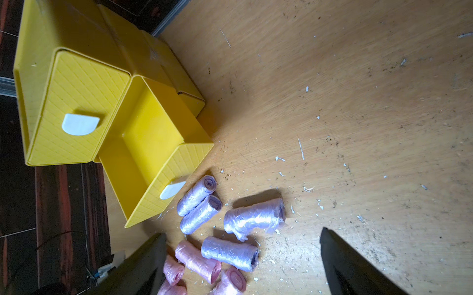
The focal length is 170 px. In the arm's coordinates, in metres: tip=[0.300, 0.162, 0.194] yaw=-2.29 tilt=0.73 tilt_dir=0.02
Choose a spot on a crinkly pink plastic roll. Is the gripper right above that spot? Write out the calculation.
Crinkly pink plastic roll: pixel (232, 285)
Where the gripper would land: (304, 187)
Error right in the picture ≈ -0.115 m
Error up in the picture ≈ -0.162 m
Picture right, in the arm's axes = (cos(yaw), sin(yaw)) = (cos(-2.29), sin(-2.29)) = (-0.659, -0.752)
Picture up, in the arm's axes = (-sin(yaw), cos(yaw)) = (0.752, -0.659)
Move = error right × picture right + error up × picture up = -0.115 × (-0.659, -0.752) + (-0.162) × (0.752, -0.659) = (-0.046, 0.193) m
New position = tip + move = (0.300, 0.162) + (-0.046, 0.193) = (0.254, 0.355) m
Length of the move = √((-0.046)² + 0.193²) = 0.198 m
Lined up (within 0.02 m)? 0.198 ≥ 0.02, so no
